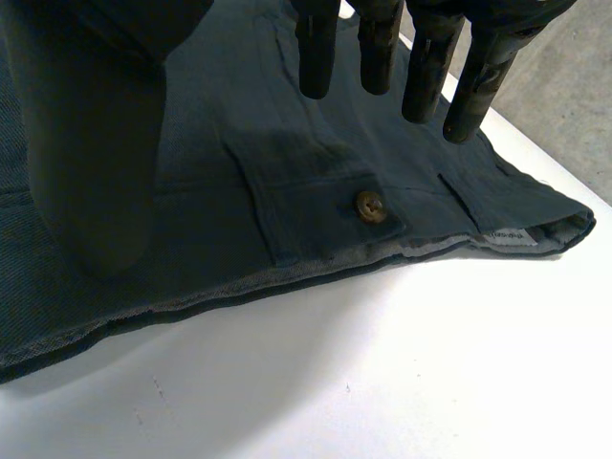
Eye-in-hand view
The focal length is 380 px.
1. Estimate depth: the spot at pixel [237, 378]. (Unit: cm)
Estimated at 12.0 centimetres.
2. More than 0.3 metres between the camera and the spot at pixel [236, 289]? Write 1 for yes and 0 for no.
0
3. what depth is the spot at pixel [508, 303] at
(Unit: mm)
It's roughly 224 millimetres from the lens.
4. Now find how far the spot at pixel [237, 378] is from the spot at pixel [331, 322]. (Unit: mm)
I get 47 millimetres.
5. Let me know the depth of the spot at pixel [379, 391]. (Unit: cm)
Roughly 14.0 centimetres from the viewpoint.
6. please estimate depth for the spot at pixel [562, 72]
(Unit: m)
About 0.596 metres from the camera.
